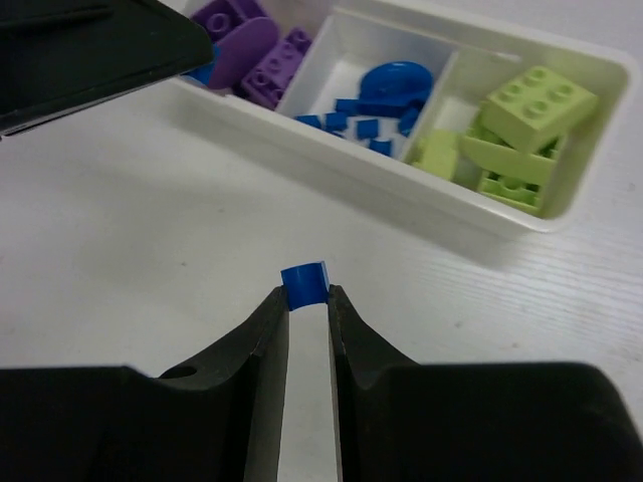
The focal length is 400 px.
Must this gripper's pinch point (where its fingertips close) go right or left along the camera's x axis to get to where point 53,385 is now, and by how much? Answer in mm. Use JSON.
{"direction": "left", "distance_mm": 18}

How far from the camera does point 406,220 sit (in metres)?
0.26

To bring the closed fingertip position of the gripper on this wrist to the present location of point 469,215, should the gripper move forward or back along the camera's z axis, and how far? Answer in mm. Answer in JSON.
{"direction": "forward", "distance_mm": 71}

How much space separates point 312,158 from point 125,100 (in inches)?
7.54

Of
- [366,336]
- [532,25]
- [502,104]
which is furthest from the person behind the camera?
[532,25]

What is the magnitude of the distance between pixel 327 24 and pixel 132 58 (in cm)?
16.6

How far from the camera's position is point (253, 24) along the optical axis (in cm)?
24.4

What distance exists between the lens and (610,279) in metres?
0.22

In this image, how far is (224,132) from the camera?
310mm

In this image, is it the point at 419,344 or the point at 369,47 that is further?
the point at 369,47

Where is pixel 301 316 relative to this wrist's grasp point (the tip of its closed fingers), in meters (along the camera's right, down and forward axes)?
(-0.009, 0.029, 0.116)

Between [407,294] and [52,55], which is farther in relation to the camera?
[407,294]

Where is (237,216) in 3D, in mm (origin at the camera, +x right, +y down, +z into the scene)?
(-63, -20, 292)

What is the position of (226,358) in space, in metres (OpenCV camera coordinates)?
(-0.020, 0.024, 0.082)

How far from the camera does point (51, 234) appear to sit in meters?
0.33

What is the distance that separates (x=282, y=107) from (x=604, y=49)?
0.17m

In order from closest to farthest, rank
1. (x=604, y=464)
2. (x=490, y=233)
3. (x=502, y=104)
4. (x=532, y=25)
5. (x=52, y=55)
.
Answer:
(x=604, y=464)
(x=52, y=55)
(x=502, y=104)
(x=490, y=233)
(x=532, y=25)

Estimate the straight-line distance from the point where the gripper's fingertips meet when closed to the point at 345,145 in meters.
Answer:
0.10

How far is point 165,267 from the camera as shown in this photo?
299 millimetres

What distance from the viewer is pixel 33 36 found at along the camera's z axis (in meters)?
0.11

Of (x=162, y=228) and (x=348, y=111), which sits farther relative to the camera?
(x=162, y=228)

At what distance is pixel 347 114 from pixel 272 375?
0.729 ft

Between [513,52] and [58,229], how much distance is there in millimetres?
360

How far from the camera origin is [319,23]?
27.2cm

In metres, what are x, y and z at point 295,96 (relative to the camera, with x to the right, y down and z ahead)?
(-0.018, -0.097, 0.263)

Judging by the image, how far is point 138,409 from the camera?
0.114 feet

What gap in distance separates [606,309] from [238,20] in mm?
279
